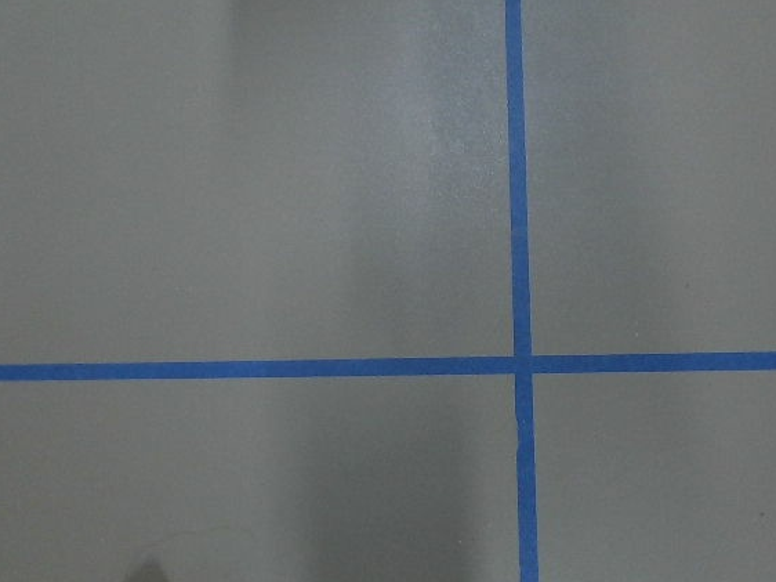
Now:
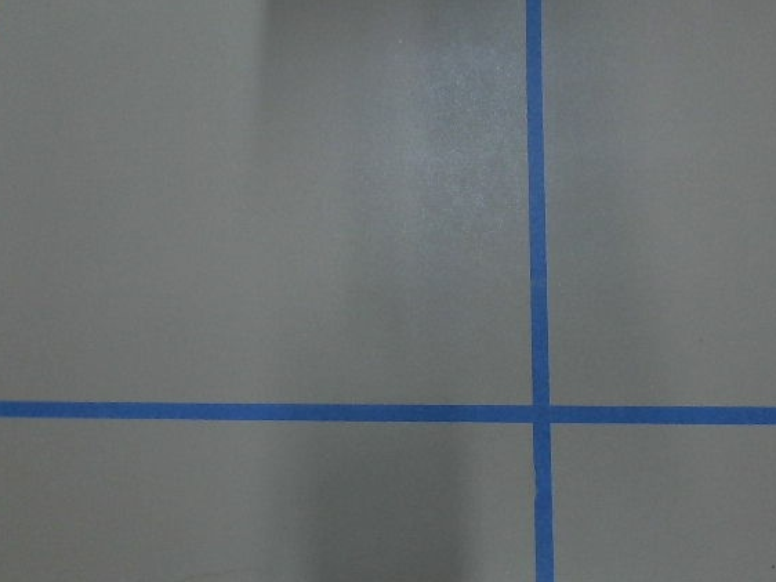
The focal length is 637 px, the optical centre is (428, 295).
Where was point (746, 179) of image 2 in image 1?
[734, 117]
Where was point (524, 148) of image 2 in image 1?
[503, 94]
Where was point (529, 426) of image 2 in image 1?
[511, 377]
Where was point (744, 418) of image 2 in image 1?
[733, 364]
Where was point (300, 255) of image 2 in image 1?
[277, 210]
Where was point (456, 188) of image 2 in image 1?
[434, 137]
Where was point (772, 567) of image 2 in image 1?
[761, 514]
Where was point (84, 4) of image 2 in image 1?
out of view
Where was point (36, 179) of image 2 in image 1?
[13, 142]
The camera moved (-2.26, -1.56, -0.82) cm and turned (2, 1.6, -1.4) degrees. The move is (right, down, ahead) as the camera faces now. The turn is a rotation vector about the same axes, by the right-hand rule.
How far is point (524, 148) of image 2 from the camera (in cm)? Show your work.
In image 1: (503, 94)
Lens distortion: small
Without the rotation = (503, 94) rotated by (-2, -1.6, 1.4) degrees = (489, 120)
Disparity in x = 489 - 524 = -35 px
Pixels from centre = 489 - 428 = 61 px
Depth = (focal length · move right - pixels from centre · move ahead) / disparity = (637 · (-2.26) - 61 · (-0.82)) / (-35) = (-1439.62 - (-50.02)) / (-35) = -1389.6 / (-35) = 39.7 cm
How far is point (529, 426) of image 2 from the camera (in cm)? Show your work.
In image 1: (511, 377)
Lens distortion: small
Without the rotation = (511, 377) rotated by (-2, -1.6, 1.4) degrees = (491, 401)
Disparity in x = 491 - 529 = -38 px
Pixels from centre = 491 - 428 = 63 px
Depth = (focal length · move right - pixels from centre · move ahead) / disparity = (637 · (-2.26) - 63 · (-0.82)) / (-38) = (-1439.62 - (-51.66)) / (-38) = -1387.96 / (-38) = 36.5 cm
